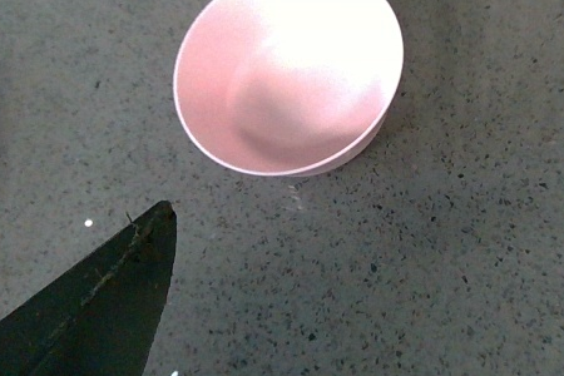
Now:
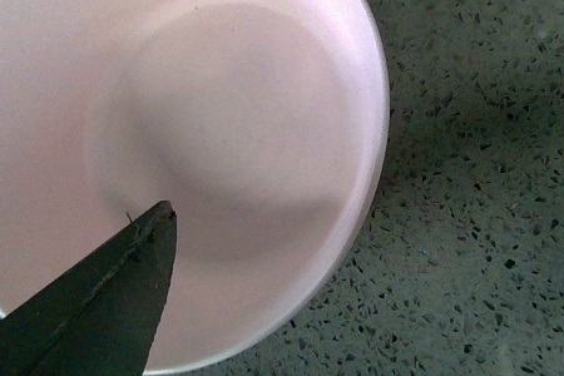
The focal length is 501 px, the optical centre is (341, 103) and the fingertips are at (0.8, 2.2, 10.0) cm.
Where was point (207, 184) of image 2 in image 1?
[292, 123]
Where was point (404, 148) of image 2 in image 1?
[408, 112]
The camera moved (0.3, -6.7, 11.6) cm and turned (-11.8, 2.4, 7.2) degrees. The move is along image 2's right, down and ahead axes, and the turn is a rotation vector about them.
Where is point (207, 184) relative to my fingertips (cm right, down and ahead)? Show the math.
In image 1: (292, 123)
Lens distortion: small
Corrected for the turn = (292, 123) rotated by (11.8, -2.4, -7.2) degrees = (266, 27)
Parallax in y = 27 − 184 = -157 px
Pixels from centre = 27 − 103 = -76 px
Depth = (focal length × move down − pixels from centre × move ahead) ÷ parallax = (501 × (-6.7) − (-76) × 11.6) ÷ (-157) = (-3356.7 − (-881.6)) ÷ (-157) = -2475.1 ÷ (-157) = 15.8 cm
Right of the camera = (x − centre x) × depth ÷ focal length = (207 − 341) × 15.8 ÷ 501 = -4.2 cm
Down from the camera = (y − centre y) × depth ÷ focal length = (184 − 103) × 15.8 ÷ 501 = 2.6 cm
Offset = (right, down, depth) − fingertips = (-4.2, 2.6, 15.8) − (0.8, 2.2, 10.0) = (-5.0, 0.4, 5.8) cm
Between the fingers? no
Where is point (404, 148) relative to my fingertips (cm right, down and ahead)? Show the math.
In image 1: (408, 112)
Lens distortion: small
Corrected for the turn = (408, 112) rotated by (11.8, -2.4, -7.2) degrees = (382, 1)
Parallax in y = 1 − 148 = -147 px
Pixels from centre = 1 − 103 = -102 px
Depth = (focal length × move down − pixels from centre × move ahead) ÷ parallax = (501 × (-6.7) − (-102) × 11.6) ÷ (-147) = (-3356.7 − (-1183.2)) ÷ (-147) = -2173.5 ÷ (-147) = 14.8 cm
Right of the camera = (x − centre x) × depth ÷ focal length = (404 − 341) × 14.8 ÷ 501 = 1.9 cm
Down from the camera = (y − centre y) × depth ÷ focal length = (148 − 103) × 14.8 ÷ 501 = 1.3 cm
Offset = (right, down, depth) − fingertips = (1.9, 1.3, 14.8) − (0.8, 2.2, 10.0) = (1.1, -0.9, 4.8) cm
Between the fingers? no
